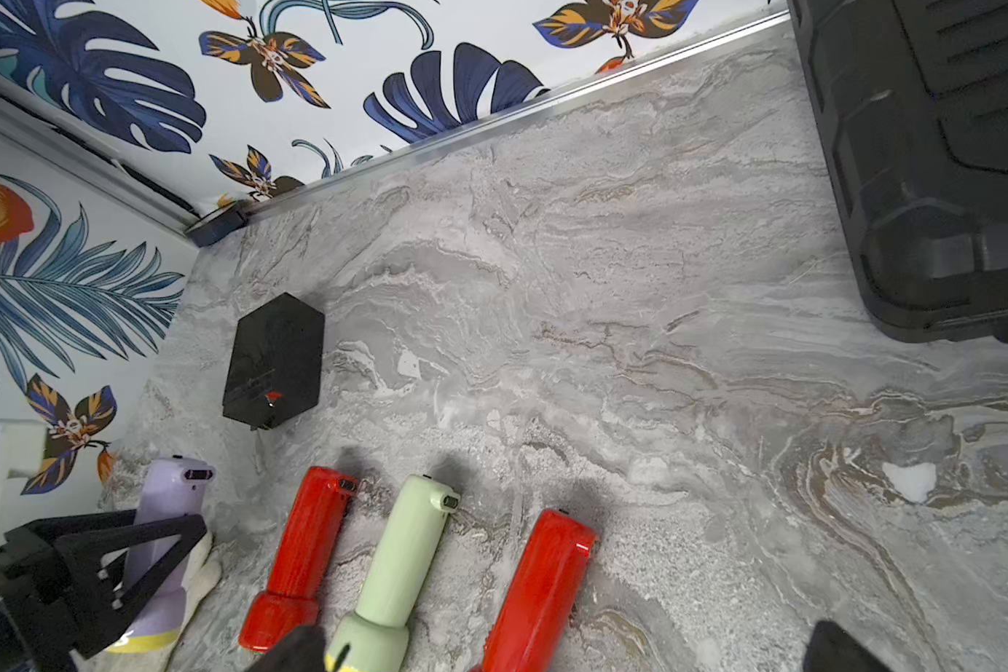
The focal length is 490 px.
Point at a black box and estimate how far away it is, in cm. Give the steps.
Location: (277, 351)
Edge pixels: (232, 353), (320, 369)
Size in the image = √((320 - 232)² + (369 - 353)²) = 89 px
Real size ≈ 8.2 cm
Distance from the camera = focal length × real size / size in the image = 490 × 8.2 / 89 = 45.1 cm
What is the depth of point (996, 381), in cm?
23.2
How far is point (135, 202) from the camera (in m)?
0.675
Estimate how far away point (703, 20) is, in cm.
42.0
